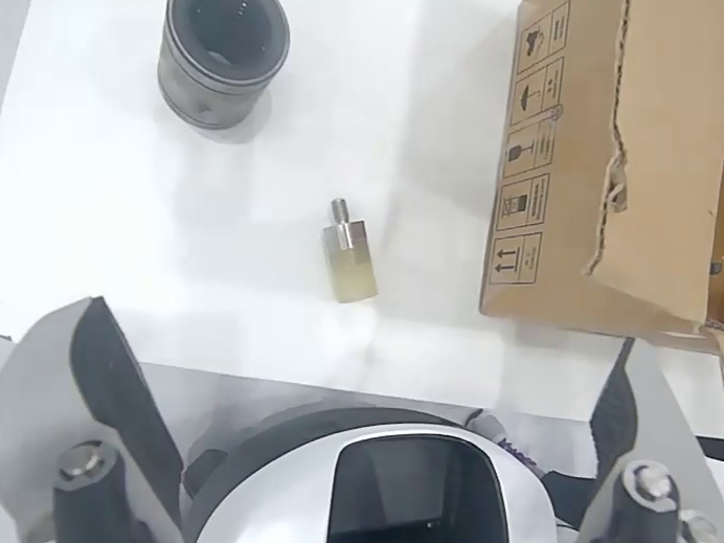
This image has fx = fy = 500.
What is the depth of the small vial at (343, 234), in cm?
29.5
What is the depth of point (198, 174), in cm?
27.2
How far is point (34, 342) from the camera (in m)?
0.095
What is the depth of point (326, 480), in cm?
64.2
